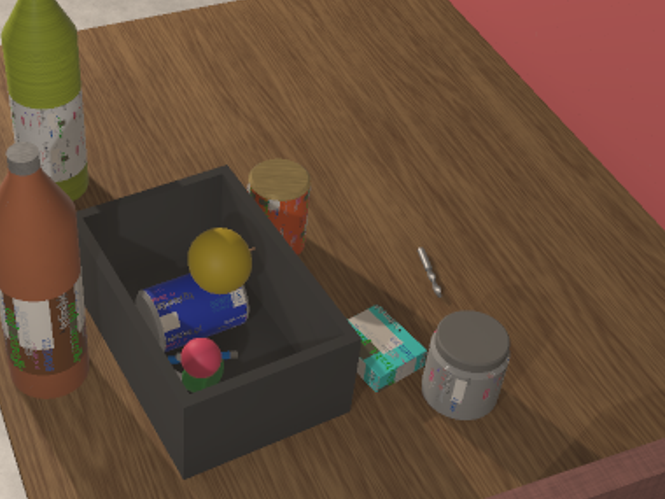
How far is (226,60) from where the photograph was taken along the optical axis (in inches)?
66.87

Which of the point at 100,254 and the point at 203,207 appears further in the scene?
the point at 203,207

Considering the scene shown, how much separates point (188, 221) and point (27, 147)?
335 mm

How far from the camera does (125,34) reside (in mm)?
1726

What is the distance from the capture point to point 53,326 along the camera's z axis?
45.34 inches

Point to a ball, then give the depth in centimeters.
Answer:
(202, 358), 118.5 centimeters

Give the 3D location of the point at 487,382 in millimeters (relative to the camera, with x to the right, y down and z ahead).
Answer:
(159, 138, 1215)

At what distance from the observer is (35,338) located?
1157 millimetres

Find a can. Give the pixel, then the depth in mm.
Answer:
(282, 196), 1331 mm

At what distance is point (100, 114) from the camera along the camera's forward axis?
1.58 meters

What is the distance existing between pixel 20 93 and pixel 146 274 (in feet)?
0.85

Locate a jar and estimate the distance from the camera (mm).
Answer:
(466, 365), 1199 mm

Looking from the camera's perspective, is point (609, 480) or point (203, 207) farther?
point (203, 207)

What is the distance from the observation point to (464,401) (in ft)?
4.05

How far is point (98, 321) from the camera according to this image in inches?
50.72

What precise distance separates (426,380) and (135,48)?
74.1cm

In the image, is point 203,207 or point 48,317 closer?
point 48,317

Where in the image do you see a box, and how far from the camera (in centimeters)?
[385, 349], 128.7 centimeters

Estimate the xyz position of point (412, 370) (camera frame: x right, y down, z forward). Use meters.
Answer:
(0.088, 0.134, 1.298)

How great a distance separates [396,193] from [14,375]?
560 millimetres

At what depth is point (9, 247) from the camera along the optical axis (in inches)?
42.08
